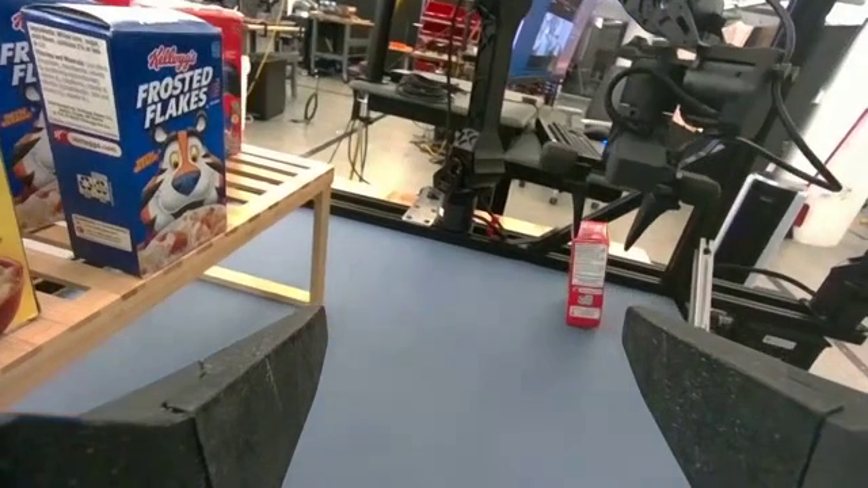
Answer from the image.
Q1. Can you tell me if the red box seen at (589, 250) is too wide for a gripper that opens to 9 centimeters? Write 1 for yes and 0 for no.
A1. 0

Q2. Which way does the blue cereal box seen at (128, 58) have to go in the picture to reach the red box seen at (589, 250)? Up or down?
A2. down

Q3. How does the red box seen at (589, 250) compare with the blue cereal box seen at (128, 58) in distance from the camera? Answer closer or farther.
A3. farther

